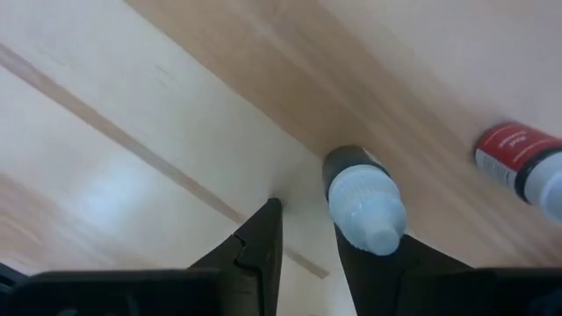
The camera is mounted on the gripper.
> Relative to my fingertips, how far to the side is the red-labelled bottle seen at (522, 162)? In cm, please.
5.8 cm to the right
